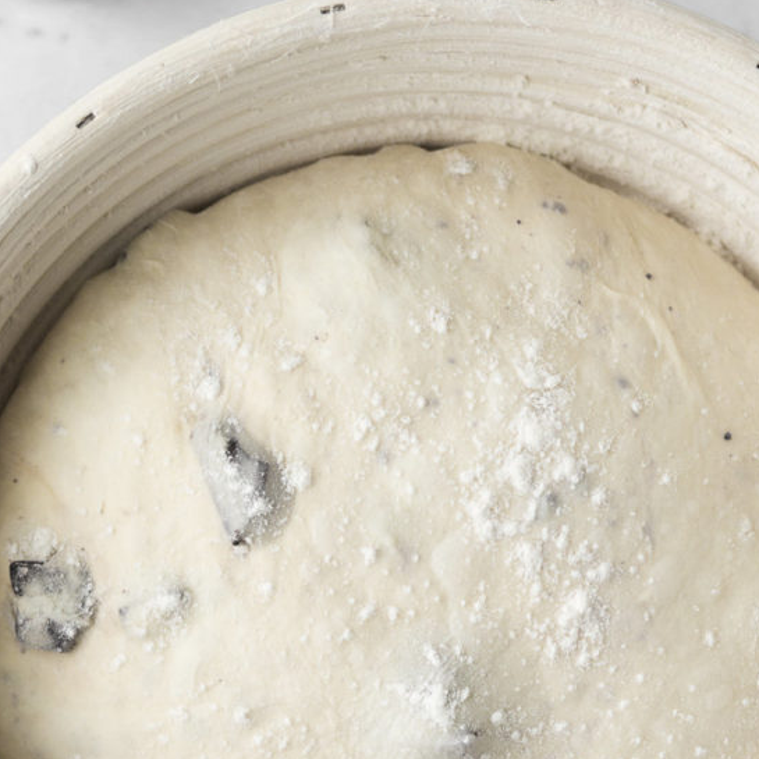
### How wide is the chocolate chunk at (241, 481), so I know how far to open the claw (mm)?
13 mm

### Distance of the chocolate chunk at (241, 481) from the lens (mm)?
384 mm

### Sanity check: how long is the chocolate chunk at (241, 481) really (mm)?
22 mm

